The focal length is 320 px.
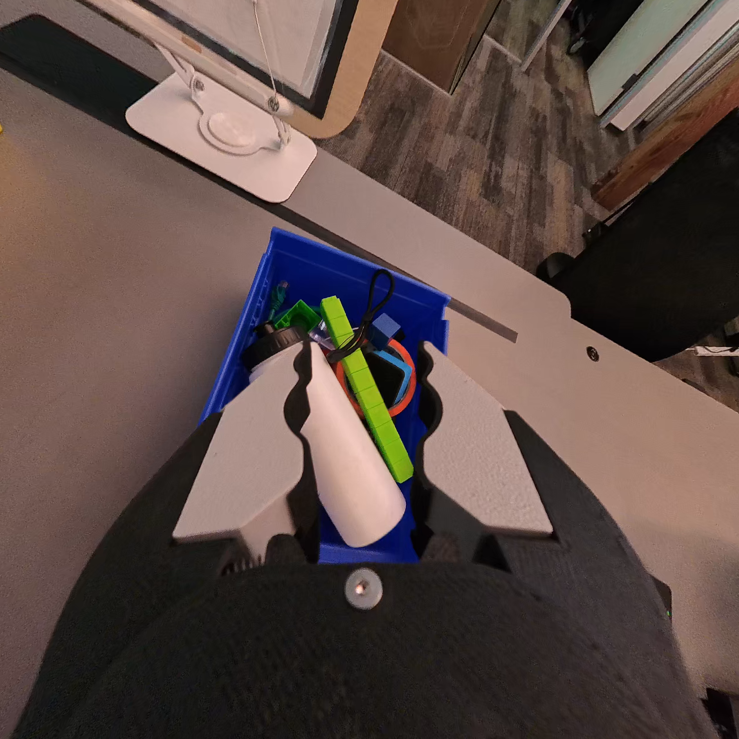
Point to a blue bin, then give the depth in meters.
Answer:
(358, 262), 0.344 meters

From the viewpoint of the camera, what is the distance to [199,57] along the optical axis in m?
0.307

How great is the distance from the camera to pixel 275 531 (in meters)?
0.068

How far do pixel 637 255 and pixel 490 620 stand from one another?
0.890 m

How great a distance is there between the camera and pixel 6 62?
0.383 metres

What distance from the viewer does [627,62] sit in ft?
9.636

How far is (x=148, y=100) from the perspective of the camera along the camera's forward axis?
0.434m

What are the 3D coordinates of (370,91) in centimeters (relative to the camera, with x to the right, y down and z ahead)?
(0.4, -167.2, 190.1)

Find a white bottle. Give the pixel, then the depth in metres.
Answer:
(350, 453), 0.279 metres

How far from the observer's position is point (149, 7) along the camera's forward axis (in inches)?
11.75

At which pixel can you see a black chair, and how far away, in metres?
[663,286], 0.725 metres

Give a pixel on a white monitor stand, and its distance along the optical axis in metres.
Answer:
(220,136), 0.447 metres

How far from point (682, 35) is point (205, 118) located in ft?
13.562

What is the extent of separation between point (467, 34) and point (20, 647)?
294.3cm

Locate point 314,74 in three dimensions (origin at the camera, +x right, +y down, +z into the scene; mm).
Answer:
(-55, -295, 316)

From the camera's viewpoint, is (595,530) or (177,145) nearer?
(595,530)

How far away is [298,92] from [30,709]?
17.15 inches

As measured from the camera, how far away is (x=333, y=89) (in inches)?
12.80

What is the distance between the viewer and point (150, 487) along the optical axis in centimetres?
7.0

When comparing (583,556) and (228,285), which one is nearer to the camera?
(583,556)

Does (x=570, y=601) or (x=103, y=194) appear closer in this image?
(x=570, y=601)
